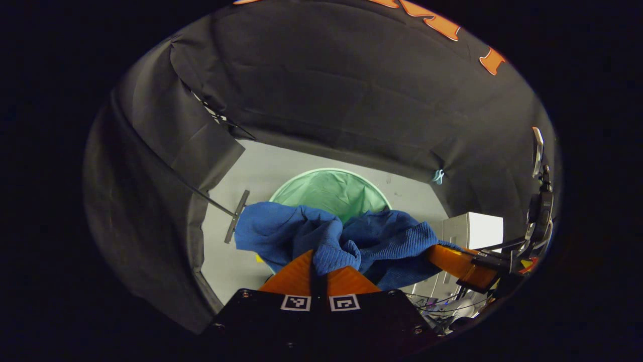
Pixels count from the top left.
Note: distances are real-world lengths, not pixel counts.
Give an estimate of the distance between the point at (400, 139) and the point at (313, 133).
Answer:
Around 45.4 centimetres.
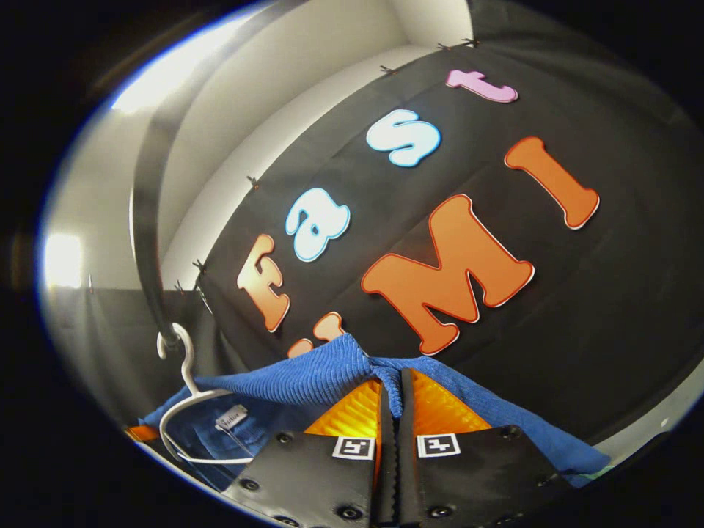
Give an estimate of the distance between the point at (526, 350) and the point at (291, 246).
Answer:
Around 78.3 centimetres.
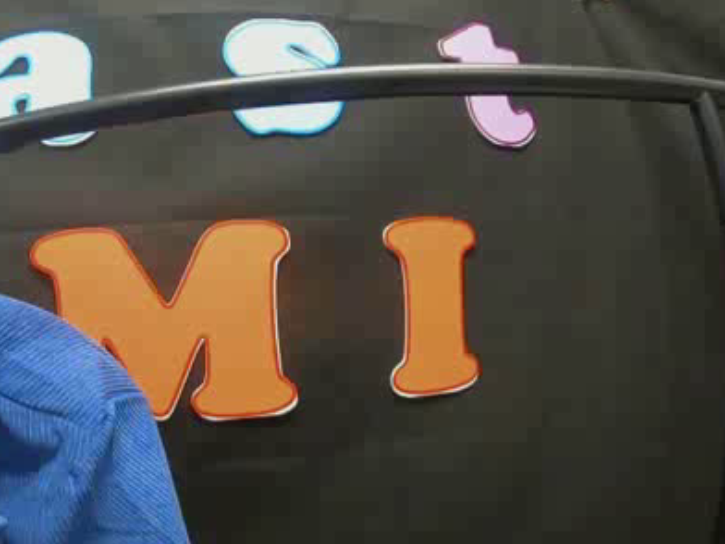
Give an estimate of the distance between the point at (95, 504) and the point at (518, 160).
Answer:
Around 95.8 centimetres.
